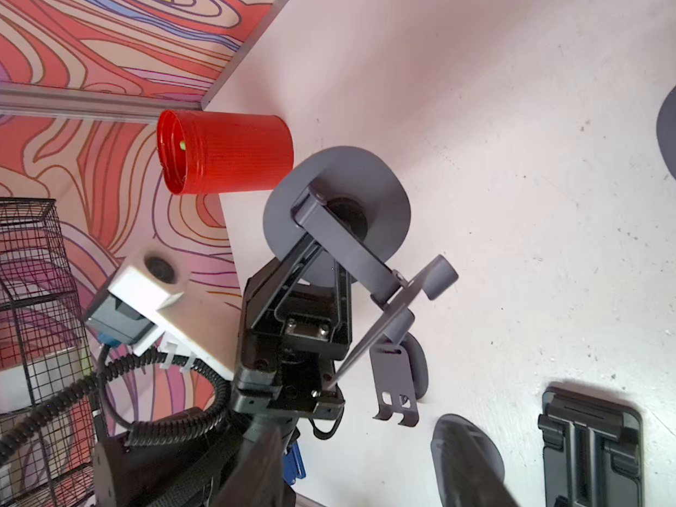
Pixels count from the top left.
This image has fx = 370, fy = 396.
Is the round plate @ 348,173 on the left or right of the gripper as seen in the photo? Reply in plain English.

Left, no doubt.

Find the distance between the round plate @ 348,173 and the camera. Report lengths in centimeters. Reply in plain English.

Close to 20.5 cm.

vertical gripper-frame offset to the round plate @ 348,173, in centimeters? Reply in plain English.

Should be 2.5 cm up.

